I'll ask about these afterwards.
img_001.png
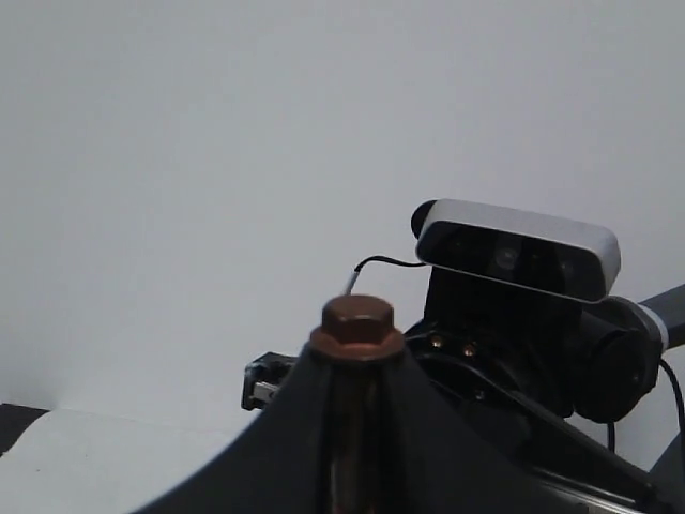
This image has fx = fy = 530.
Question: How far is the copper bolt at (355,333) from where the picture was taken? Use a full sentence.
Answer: Relative to the camera, the copper bolt at (355,333) sits at a depth of 0.104 metres.

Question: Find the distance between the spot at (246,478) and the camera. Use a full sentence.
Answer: The distance from the camera to the spot at (246,478) is 0.068 metres.

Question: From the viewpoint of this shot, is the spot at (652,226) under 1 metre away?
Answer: Yes.

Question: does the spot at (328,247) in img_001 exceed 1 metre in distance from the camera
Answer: No.

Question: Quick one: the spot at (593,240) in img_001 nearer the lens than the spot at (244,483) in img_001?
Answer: No.

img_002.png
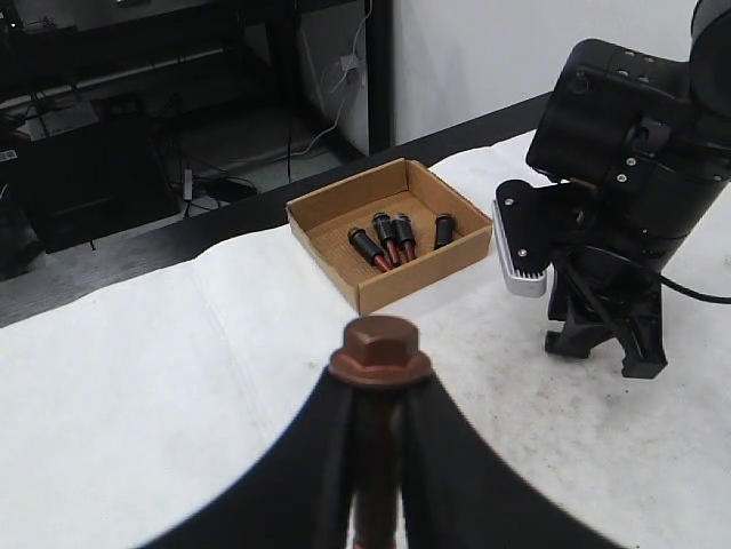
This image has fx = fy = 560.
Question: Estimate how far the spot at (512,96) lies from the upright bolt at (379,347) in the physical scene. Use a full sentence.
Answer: The distance of the upright bolt at (379,347) from the spot at (512,96) is about 1.195 metres.

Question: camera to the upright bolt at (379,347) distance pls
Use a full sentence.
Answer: From where the picture was taken, the upright bolt at (379,347) is about 0.104 metres away.

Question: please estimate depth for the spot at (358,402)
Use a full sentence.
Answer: In this image, the depth of the spot at (358,402) is roughly 0.103 metres.

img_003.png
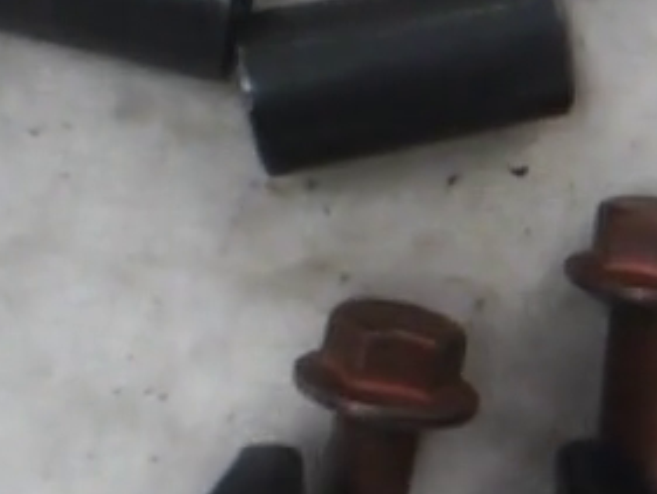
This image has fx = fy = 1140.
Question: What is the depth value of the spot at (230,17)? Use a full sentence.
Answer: The depth of the spot at (230,17) is 0.114 metres.

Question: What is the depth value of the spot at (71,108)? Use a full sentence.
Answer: From the viewpoint of this photo, the spot at (71,108) is 0.131 metres away.

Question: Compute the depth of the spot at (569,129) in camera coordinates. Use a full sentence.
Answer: The spot at (569,129) is at a depth of 0.130 metres.

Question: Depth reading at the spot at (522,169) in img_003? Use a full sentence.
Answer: Along the camera's viewing axis, the spot at (522,169) in img_003 is 0.131 metres out.

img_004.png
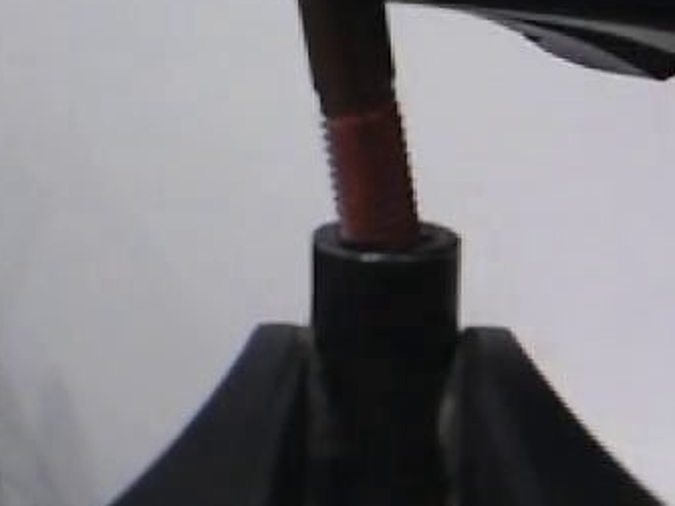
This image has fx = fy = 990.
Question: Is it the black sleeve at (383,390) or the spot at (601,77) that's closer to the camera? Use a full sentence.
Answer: For the black sleeve at (383,390) versus the spot at (601,77), closer to the camera is the black sleeve at (383,390).

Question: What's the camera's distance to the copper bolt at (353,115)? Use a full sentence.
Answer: From the lens, the copper bolt at (353,115) is about 0.110 metres away.

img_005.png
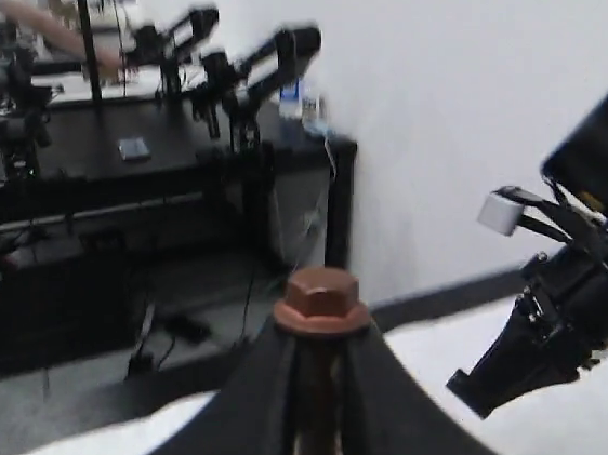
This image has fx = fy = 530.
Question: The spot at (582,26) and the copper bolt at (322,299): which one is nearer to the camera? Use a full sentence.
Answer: Checking the spot at (582,26) against the copper bolt at (322,299), the one with less depth is the copper bolt at (322,299).

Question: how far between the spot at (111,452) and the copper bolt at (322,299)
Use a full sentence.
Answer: The distance of the spot at (111,452) from the copper bolt at (322,299) is about 0.563 metres.

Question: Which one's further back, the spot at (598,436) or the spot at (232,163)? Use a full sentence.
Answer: Comparing how far the spot at (598,436) and the spot at (232,163) are from the camera, the farther is the spot at (232,163).

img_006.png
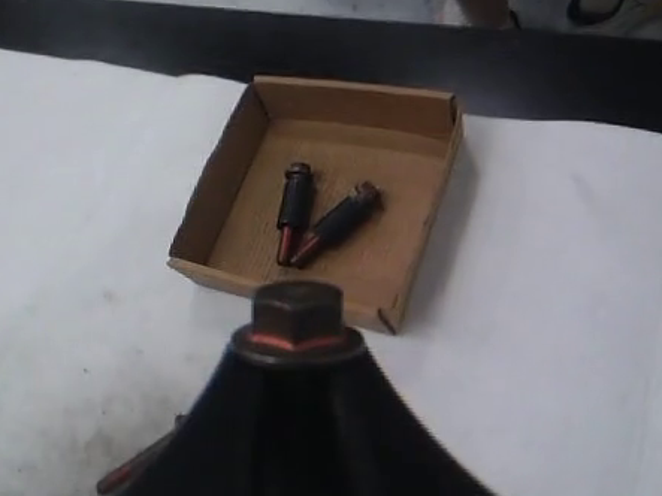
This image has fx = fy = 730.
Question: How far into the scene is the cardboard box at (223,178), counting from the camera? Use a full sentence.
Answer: Looking through the camera, the cardboard box at (223,178) is about 0.513 metres away.

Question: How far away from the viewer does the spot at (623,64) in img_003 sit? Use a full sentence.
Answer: The z-distance from the camera to the spot at (623,64) in img_003 is 0.129 metres.

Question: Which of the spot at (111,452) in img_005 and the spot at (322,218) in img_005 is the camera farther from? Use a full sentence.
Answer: Measured from the camera, the farther of the spot at (111,452) in img_005 and the spot at (322,218) in img_005 is the spot at (322,218) in img_005.

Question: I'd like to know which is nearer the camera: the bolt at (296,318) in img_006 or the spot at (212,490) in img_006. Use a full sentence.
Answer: Looking at the bolt at (296,318) in img_006 and the spot at (212,490) in img_006, what sits nearer the lens is the spot at (212,490) in img_006.

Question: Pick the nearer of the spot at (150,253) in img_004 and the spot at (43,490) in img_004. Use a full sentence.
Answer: Of the spot at (150,253) in img_004 and the spot at (43,490) in img_004, the shallower in depth is the spot at (150,253) in img_004.

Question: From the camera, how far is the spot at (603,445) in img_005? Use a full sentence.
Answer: The camera is separated from the spot at (603,445) in img_005 by 0.583 metres.

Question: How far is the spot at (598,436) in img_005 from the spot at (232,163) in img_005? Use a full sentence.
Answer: The distance of the spot at (598,436) in img_005 from the spot at (232,163) in img_005 is about 1.049 metres.

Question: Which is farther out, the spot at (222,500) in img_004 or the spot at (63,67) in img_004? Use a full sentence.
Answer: Of the pair the spot at (222,500) in img_004 and the spot at (63,67) in img_004, the one farther out is the spot at (63,67) in img_004.

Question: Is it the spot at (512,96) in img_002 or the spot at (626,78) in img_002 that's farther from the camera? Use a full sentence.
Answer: Comparing the spot at (512,96) in img_002 with the spot at (626,78) in img_002, the object at greater depth is the spot at (512,96) in img_002.

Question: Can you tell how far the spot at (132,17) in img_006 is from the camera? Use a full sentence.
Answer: The distance between the lens and the spot at (132,17) in img_006 is 0.654 metres.

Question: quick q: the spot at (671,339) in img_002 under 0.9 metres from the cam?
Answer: Yes.

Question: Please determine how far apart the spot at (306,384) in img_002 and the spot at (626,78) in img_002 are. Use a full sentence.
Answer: Measured point to point, the spot at (306,384) in img_002 and the spot at (626,78) in img_002 are 0.318 metres apart.

